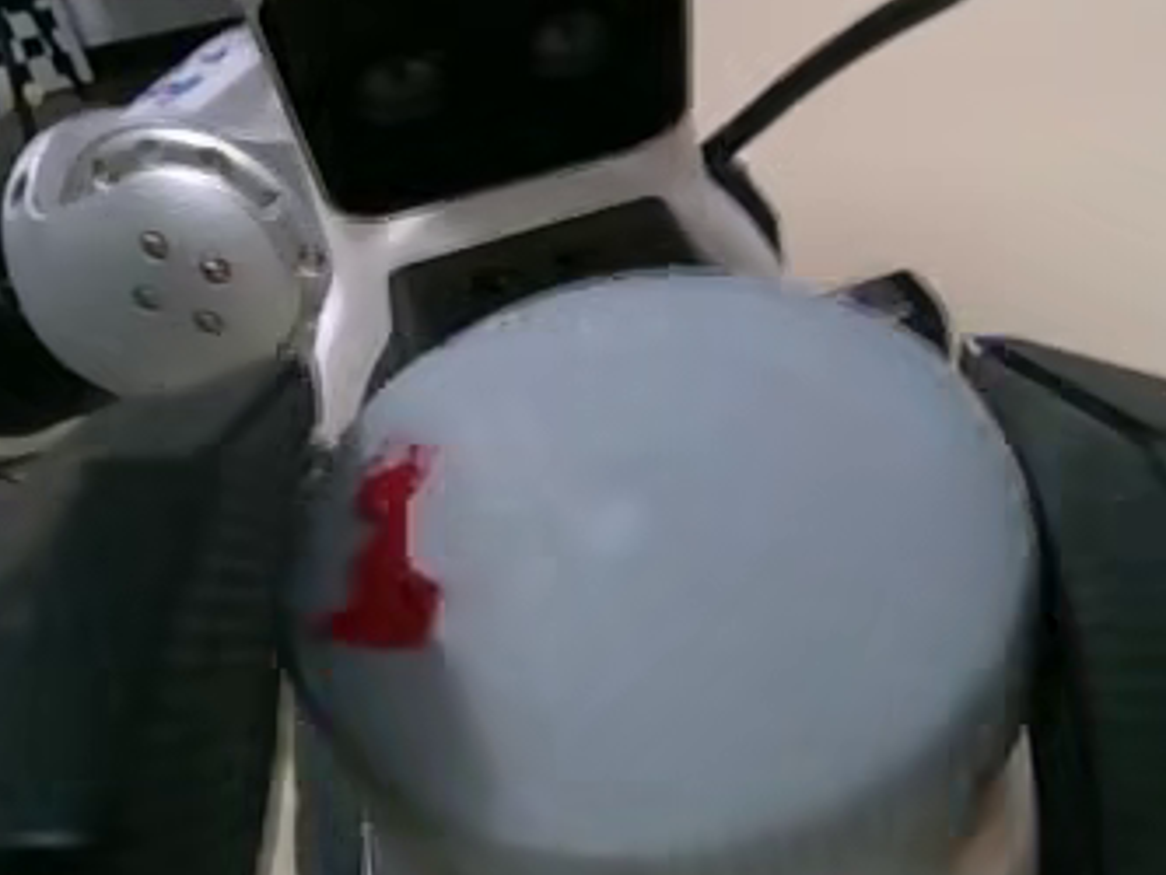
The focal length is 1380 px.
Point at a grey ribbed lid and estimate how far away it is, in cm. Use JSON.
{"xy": [723, 523], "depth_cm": 8.1}
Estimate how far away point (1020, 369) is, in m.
0.09
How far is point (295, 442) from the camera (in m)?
0.10
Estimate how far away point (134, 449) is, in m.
0.08
